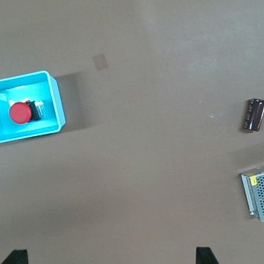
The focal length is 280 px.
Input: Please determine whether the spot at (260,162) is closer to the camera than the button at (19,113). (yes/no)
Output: no
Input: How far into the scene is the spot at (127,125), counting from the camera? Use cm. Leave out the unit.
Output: 57.5
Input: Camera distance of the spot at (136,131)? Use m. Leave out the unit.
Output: 0.576
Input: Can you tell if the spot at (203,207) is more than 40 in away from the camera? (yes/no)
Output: no
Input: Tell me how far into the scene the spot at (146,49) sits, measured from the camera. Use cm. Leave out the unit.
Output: 55.9
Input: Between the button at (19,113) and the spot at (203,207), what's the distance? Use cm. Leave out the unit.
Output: 40.8
